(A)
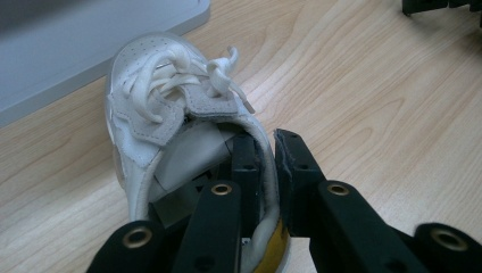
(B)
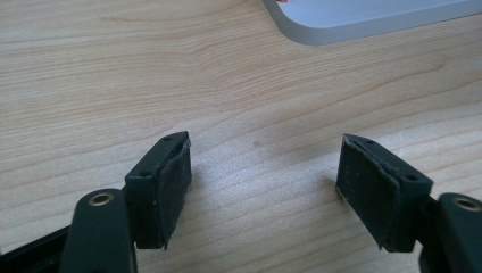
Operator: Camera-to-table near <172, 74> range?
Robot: From where the picture was taken, the table near <172, 74> is about 5.4 inches away.
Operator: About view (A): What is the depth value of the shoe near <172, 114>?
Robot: Looking through the camera, the shoe near <172, 114> is about 3.7 inches away.
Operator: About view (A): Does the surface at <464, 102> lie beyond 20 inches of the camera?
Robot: no
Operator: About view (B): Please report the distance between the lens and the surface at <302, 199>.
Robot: The z-distance from the camera to the surface at <302, 199> is 4.1 inches.
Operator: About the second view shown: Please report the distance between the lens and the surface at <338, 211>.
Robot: Looking through the camera, the surface at <338, 211> is about 4.0 inches away.
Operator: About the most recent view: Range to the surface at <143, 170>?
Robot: Seen from the camera, the surface at <143, 170> lies at a depth of 2.6 inches.
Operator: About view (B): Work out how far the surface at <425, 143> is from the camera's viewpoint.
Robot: The distance from the camera to the surface at <425, 143> comes out to 4.7 inches.
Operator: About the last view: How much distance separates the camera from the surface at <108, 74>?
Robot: The distance from the camera to the surface at <108, 74> is 5.4 inches.
